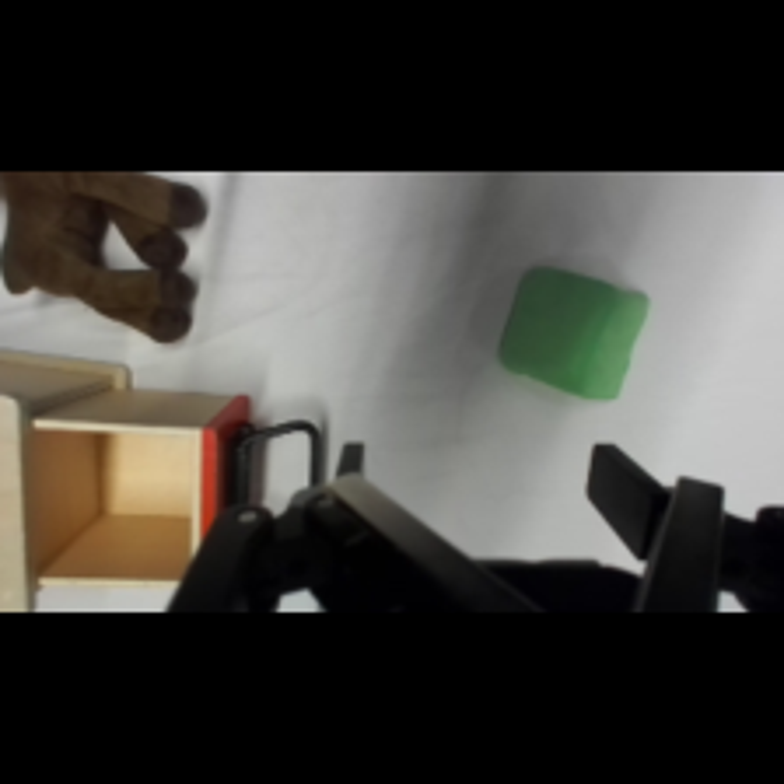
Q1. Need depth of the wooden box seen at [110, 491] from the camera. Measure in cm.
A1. 35.4cm

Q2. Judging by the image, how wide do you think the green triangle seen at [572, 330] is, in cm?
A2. 9.6cm

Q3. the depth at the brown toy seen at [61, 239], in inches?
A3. 11.1in

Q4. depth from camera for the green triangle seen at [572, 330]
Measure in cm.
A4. 29.5cm

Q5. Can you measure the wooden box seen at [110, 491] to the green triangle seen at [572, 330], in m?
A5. 0.387m

